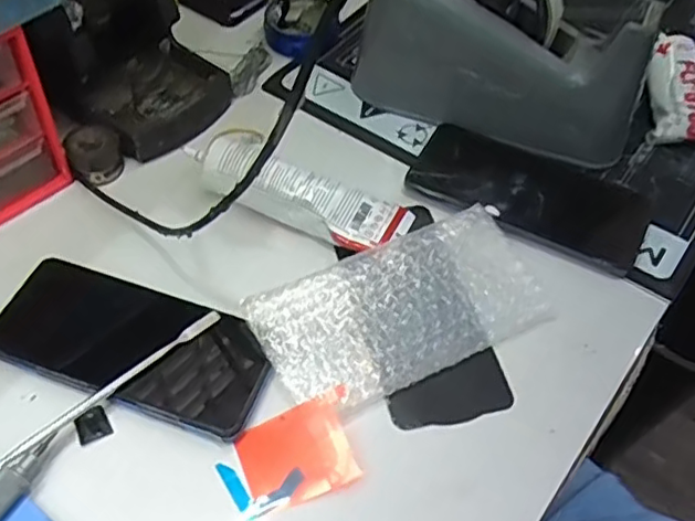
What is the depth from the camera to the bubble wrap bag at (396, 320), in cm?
41.0
